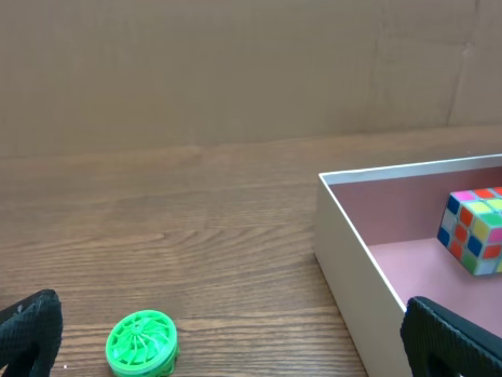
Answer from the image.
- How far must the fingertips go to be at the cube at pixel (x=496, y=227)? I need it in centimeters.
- 28.7 cm away.
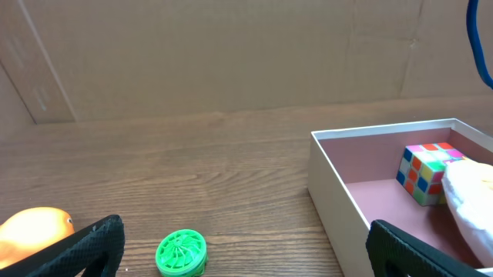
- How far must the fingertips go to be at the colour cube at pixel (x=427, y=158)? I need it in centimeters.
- 30.2 cm away.
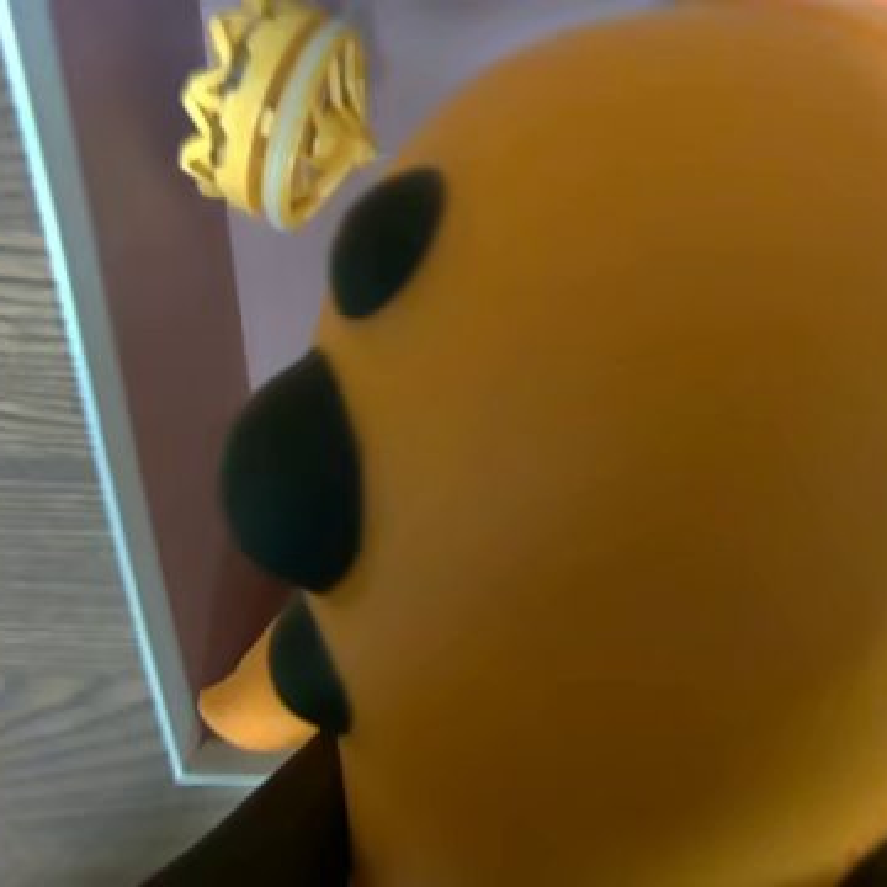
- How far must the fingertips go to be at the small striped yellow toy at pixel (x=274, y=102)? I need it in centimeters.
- 14.5 cm away.
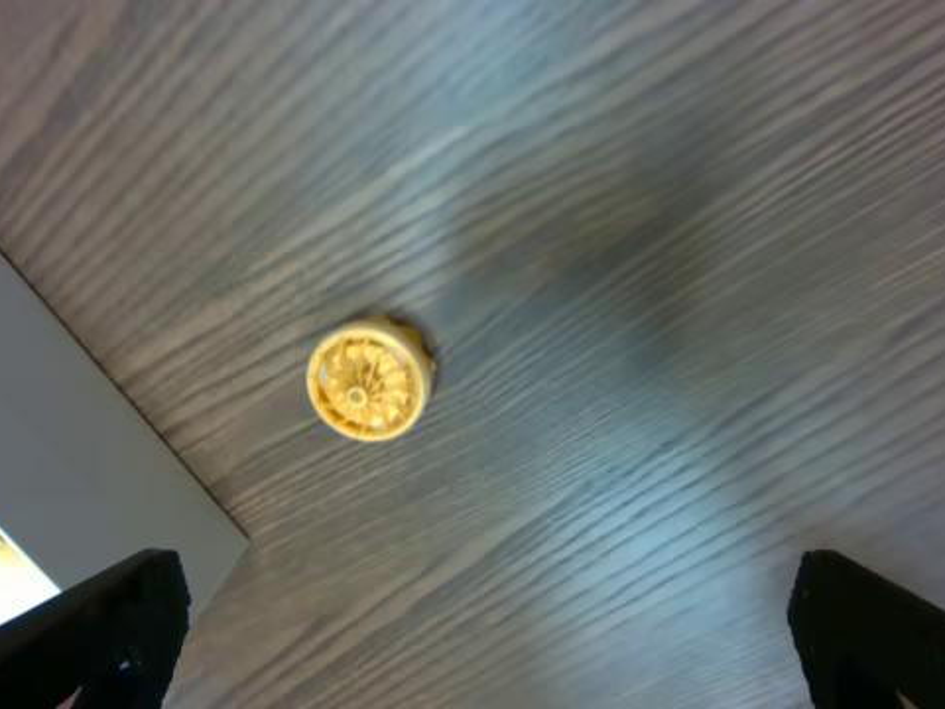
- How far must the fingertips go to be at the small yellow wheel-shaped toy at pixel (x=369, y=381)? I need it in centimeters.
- 17.8 cm away.
